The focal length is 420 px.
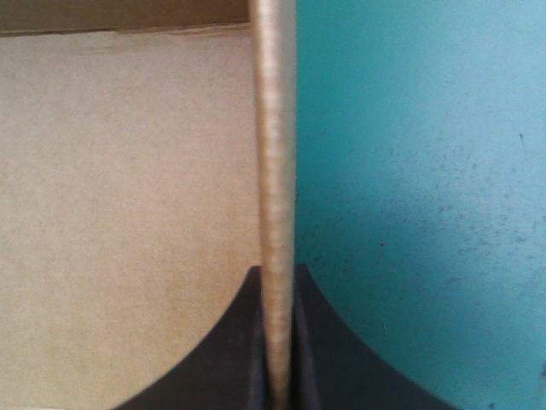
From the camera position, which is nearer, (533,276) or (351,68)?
(533,276)

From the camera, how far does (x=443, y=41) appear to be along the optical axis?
328 millimetres

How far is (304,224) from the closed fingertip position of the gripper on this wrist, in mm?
222

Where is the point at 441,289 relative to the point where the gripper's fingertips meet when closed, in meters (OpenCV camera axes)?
(0.113, 0.038, 0.163)

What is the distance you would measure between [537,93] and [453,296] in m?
0.149

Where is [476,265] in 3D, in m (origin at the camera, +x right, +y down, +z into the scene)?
(0.134, 0.053, 0.280)

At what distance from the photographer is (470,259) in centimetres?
28.2

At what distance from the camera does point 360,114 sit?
1.133 ft

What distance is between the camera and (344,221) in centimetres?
32.9

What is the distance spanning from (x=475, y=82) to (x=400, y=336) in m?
0.189

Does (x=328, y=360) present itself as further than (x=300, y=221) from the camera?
No

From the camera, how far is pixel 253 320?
0.089 metres

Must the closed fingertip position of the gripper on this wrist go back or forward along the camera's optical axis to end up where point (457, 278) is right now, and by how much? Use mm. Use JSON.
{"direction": "forward", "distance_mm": 160}

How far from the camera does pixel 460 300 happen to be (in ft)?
0.915

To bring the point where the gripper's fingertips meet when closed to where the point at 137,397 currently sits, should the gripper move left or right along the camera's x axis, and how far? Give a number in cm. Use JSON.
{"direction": "left", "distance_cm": 2.1}

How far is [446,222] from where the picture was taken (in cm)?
29.5

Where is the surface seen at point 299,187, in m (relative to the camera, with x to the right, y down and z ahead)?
(0.023, 0.002, 0.354)

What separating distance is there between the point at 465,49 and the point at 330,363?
0.310m

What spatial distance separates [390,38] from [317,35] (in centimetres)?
6.7

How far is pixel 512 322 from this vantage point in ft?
0.863

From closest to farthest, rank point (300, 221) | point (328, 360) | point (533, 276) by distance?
point (328, 360), point (533, 276), point (300, 221)

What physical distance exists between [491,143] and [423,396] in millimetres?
273

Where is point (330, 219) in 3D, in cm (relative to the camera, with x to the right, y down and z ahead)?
(4.6, 2.7, 33.5)

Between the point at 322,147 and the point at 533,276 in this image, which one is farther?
the point at 322,147

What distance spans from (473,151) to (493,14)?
4.21 inches

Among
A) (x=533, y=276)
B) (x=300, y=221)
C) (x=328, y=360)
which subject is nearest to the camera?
(x=328, y=360)

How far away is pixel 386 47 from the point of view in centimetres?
34.9
